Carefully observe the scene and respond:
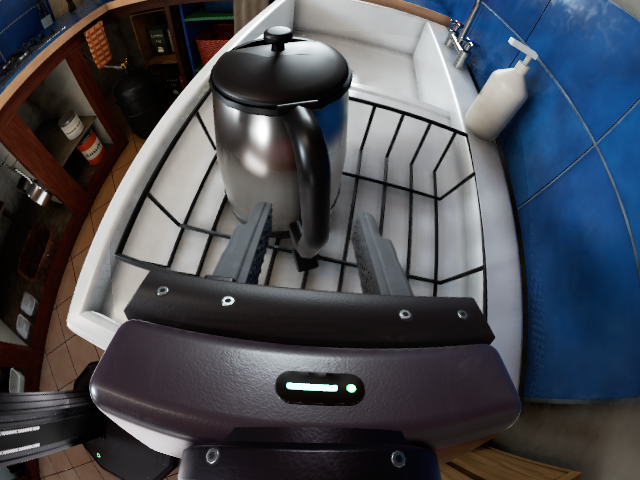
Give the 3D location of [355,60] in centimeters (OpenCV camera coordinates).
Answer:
(12.7, -64.0, 80.0)

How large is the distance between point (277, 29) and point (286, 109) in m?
0.081

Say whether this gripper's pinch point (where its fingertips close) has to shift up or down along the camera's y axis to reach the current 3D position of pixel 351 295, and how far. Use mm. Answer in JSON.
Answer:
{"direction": "down", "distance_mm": 28}

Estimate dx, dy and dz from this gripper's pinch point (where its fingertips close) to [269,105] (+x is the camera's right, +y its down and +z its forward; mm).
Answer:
(-31, -81, 2)

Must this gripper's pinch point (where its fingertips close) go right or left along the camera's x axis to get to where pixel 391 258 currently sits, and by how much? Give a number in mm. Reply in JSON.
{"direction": "right", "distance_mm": 37}

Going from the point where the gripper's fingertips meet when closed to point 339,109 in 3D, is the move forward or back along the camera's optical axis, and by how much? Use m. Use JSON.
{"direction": "forward", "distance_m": 0.034}

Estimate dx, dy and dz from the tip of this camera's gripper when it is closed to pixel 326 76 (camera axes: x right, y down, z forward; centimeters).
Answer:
(0.9, -11.1, 1.2)

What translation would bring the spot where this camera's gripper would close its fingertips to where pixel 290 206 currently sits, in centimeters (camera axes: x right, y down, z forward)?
(-2.6, -2.3, 10.9)

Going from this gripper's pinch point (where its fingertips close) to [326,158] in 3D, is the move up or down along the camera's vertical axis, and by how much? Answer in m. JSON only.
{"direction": "up", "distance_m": 0.038}

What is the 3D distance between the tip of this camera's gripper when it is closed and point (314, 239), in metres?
0.039

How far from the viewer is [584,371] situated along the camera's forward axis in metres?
0.173

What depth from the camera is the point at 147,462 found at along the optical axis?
1.862 ft

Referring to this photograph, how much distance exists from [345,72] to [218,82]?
9.9 centimetres

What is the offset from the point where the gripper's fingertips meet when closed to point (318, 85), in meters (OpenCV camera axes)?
(0.003, -0.100, 0.008)

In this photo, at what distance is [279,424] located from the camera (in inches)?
1.67

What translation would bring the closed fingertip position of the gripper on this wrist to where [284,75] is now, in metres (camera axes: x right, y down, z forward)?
(-0.022, -0.109, 0.005)

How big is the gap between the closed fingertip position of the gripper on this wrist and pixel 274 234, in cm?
17.4

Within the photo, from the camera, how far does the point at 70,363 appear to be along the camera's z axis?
835mm

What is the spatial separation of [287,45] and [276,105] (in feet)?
0.258

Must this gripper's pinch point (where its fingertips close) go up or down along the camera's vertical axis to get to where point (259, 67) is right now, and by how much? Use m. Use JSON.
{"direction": "up", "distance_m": 0.119}
